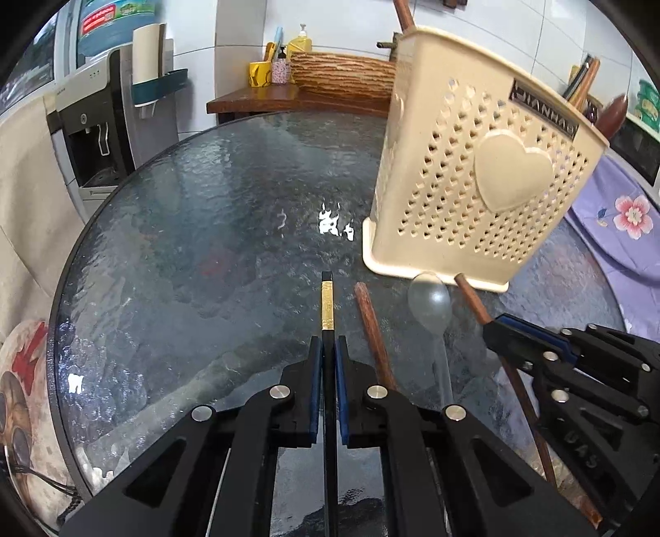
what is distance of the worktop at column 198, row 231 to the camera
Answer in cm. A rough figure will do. Roughly 19cm from the viewpoint.
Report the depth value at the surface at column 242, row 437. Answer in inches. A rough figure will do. Close to 2in.
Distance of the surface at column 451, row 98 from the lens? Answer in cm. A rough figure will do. I'd estimate 8cm.
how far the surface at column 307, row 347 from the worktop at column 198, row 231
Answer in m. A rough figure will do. Just about 0.14m.
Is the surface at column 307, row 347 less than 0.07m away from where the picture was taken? no
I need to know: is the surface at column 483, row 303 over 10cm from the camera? yes
